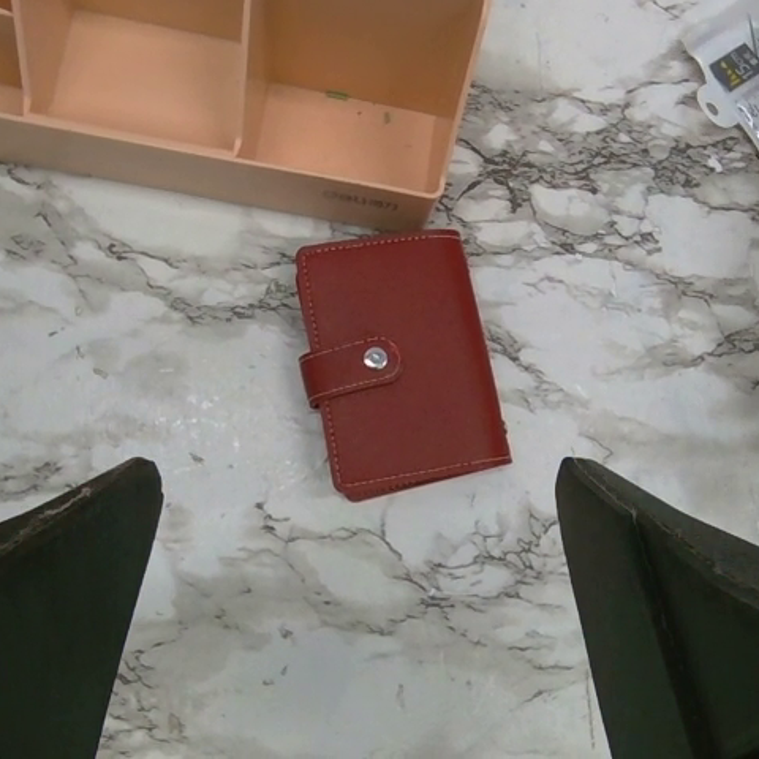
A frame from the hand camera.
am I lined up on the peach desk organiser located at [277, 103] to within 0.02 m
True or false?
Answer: false
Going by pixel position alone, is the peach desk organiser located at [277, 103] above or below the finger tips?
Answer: above
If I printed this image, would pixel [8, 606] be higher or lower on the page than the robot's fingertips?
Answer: lower
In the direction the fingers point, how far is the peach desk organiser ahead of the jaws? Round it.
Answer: 0.22 m
